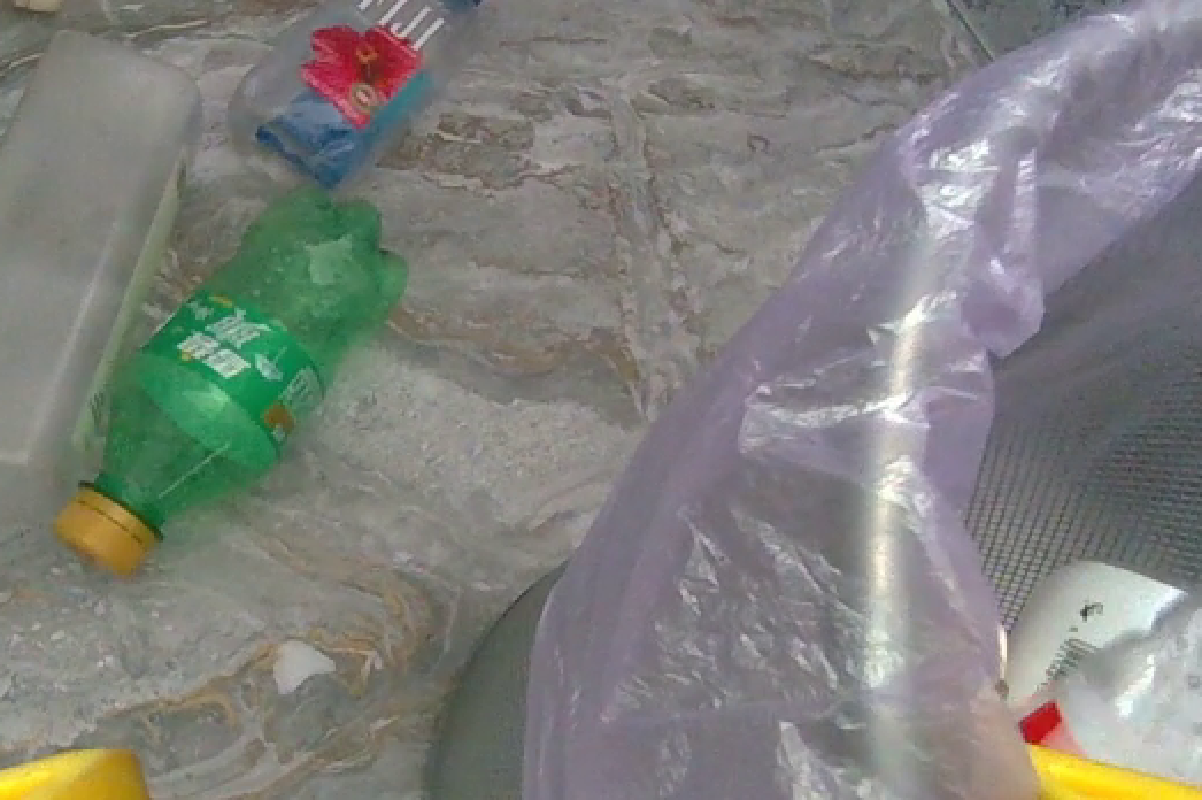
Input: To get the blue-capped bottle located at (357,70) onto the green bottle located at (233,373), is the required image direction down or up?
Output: Down.
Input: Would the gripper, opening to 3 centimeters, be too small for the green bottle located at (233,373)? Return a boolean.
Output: True
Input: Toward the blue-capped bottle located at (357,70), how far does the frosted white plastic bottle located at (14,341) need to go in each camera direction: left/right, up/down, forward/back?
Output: Right 9.4 centimeters, up 12.1 centimeters, forward 8.2 centimeters.
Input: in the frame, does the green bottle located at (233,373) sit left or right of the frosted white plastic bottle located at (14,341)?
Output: Right.
